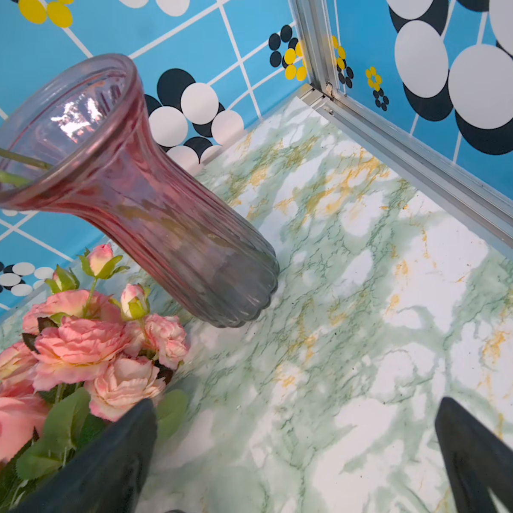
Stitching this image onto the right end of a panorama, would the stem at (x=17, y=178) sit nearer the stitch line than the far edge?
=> yes
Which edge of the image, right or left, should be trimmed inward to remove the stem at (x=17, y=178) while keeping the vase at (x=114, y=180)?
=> left
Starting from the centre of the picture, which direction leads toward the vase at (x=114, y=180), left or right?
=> left
